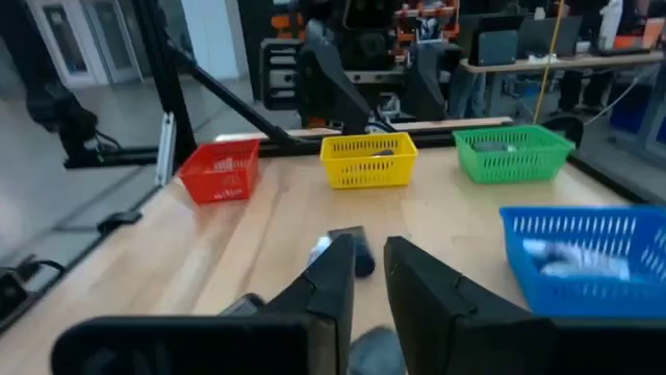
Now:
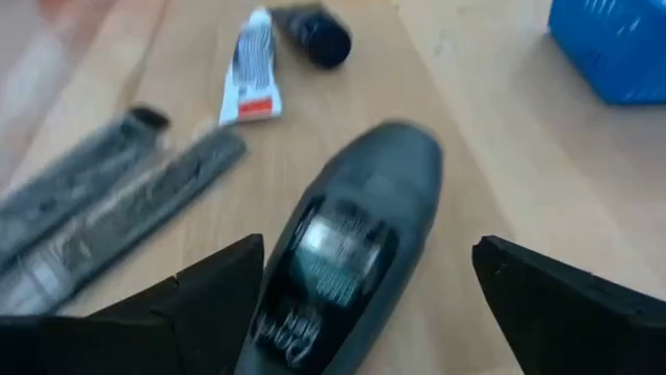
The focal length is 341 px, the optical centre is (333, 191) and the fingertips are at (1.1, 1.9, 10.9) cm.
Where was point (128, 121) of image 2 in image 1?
[245, 302]
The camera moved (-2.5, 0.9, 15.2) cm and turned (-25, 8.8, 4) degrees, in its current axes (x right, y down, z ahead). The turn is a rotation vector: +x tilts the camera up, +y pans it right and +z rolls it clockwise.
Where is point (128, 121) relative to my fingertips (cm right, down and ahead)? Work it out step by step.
Match in image 1: (245, 302)
Lens distortion: small
Without the rotation = (245, 302) rotated by (25, -8.8, -4) degrees = (194, 159)
Parallax in x = 194 − 128 = 66 px
Pixels from centre = 194 − 333 = -139 px
Depth = (focal length × move right − pixels from centre × move ahead) ÷ parallax = (341 × (-2.5) − (-139) × 15.2) ÷ 66 = (-852.5 − (-2112.8)) ÷ 66 = 1260.3 ÷ 66 = 19.1 cm
Right of the camera = (x − centre x) × depth ÷ focal length = (128 − 333) × 19.1 ÷ 341 = -11.5 cm
Down from the camera = (y − centre y) × depth ÷ focal length = (121 − 191) × 19.1 ÷ 341 = -3.9 cm
From the fingertips = (right, down, depth) − fingertips = (-11.5, -3.9, 19.1) − (1.1, 1.9, 10.9) = (-12.6, -5.8, 8.2) cm
If I closed now, would that point be between the fingertips? no
